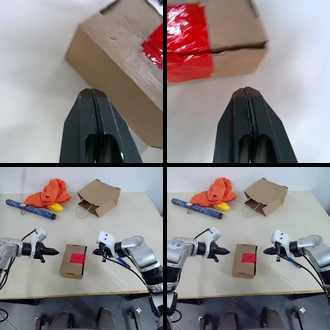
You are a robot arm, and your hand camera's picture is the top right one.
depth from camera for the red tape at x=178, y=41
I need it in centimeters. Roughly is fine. Somewhere near 10 centimeters.
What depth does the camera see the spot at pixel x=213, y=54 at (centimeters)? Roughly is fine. It's 11 centimeters away.
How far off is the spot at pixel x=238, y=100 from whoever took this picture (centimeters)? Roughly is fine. It's 7 centimeters away.
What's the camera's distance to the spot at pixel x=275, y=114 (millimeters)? Maybe 68 millimeters.
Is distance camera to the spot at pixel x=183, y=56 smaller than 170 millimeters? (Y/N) Y
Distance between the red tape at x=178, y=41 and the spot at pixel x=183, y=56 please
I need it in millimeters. It comes to 13 millimeters.
